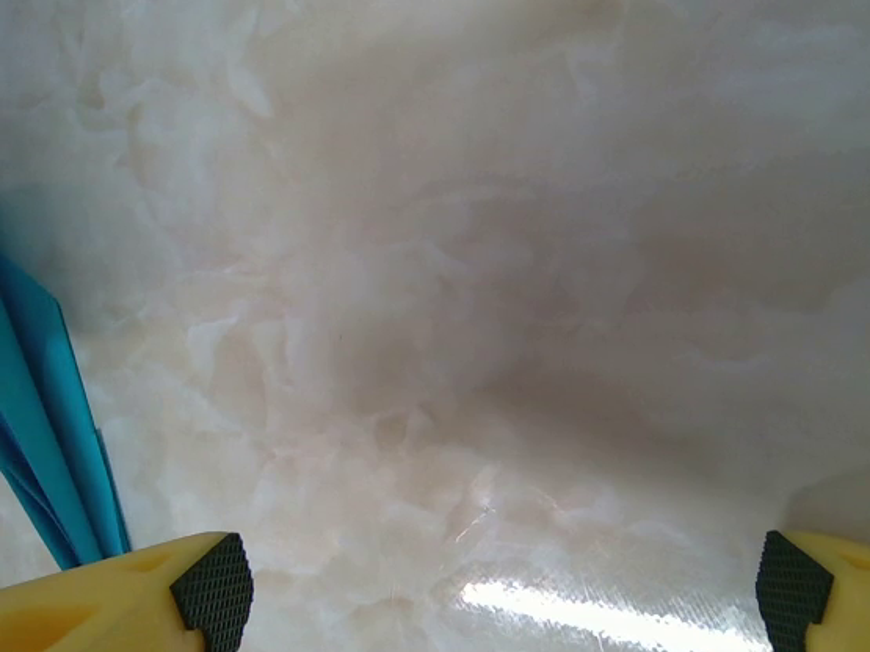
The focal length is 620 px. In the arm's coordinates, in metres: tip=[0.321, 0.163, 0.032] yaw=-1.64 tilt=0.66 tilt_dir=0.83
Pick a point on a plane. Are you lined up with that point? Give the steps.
Plane: at (50, 417)
Going straight down, the gripper lands at: (567, 517)
Error right in the picture ≈ -0.179 m
Error up in the picture ≈ 0.002 m
Picture right, in the arm's axes = (cos(yaw), sin(yaw)) = (cos(-1.64), sin(-1.64)) = (-0.069, -0.998)
Picture up, in the arm's axes = (-sin(yaw), cos(yaw)) = (0.998, -0.069)
Move = error right × picture right + error up × picture up = -0.179 × (-0.069, -0.998) + 0.002 × (0.998, -0.069) = (0.014, 0.179) m
New position = tip + move = (0.321, 0.163) + (0.014, 0.179) = (0.335, 0.342) m
Distance to move = √(0.014² + 0.179²) = 0.180 m
Lined up (within 0.02 m)? 0.180 ≥ 0.02, so no
